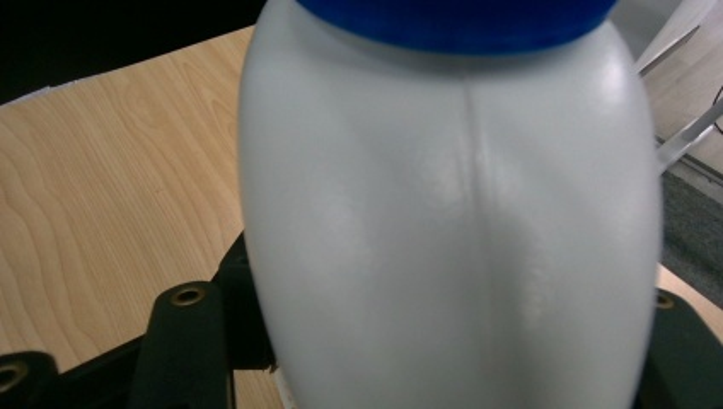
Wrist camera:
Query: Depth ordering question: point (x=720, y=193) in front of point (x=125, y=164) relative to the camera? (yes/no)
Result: No.
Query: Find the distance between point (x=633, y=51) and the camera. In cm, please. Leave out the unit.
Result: 124.6
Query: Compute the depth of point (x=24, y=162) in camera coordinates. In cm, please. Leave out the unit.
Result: 32.0
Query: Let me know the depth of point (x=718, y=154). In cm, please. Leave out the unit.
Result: 127.2
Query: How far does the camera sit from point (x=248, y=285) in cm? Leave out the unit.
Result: 8.3
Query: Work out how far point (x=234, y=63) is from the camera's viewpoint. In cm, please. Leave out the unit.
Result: 41.5
